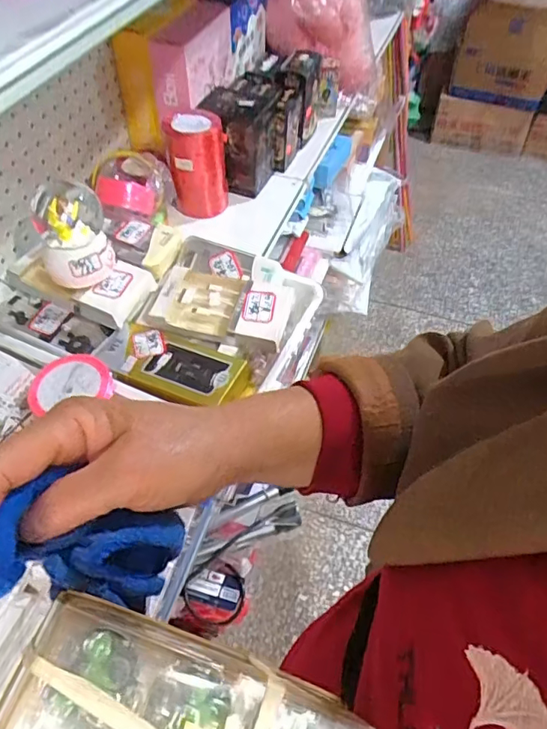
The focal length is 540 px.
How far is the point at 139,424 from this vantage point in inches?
9.85

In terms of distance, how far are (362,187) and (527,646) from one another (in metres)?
1.536

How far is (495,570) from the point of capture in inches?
8.32

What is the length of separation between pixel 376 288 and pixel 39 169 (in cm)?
141.2

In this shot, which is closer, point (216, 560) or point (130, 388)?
point (130, 388)

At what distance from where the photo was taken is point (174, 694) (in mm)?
211

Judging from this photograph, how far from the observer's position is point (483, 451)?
233mm

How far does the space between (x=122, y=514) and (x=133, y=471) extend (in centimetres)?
2.1

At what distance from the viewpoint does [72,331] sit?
657 mm

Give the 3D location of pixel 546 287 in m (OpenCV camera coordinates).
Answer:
(1.105, -0.314, 2.183)

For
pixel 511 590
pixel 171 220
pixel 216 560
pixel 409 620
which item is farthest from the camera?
pixel 216 560

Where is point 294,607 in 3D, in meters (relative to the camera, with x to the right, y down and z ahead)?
(0.052, 0.590, 1.309)

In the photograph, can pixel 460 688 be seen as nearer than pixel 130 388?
Yes

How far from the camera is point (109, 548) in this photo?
0.234 meters

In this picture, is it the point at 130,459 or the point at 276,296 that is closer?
the point at 130,459

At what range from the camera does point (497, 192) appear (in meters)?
2.617

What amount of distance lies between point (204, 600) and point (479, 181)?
2400 millimetres

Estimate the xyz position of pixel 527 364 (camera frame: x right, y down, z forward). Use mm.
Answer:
(115, 0, 243)

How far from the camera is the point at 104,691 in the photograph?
7.72 inches

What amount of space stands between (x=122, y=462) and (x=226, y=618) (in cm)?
89.3

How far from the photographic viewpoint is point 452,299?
203.9cm

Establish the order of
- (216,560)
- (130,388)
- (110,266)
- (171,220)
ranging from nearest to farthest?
(130,388)
(110,266)
(171,220)
(216,560)

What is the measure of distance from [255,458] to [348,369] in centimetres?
9.2
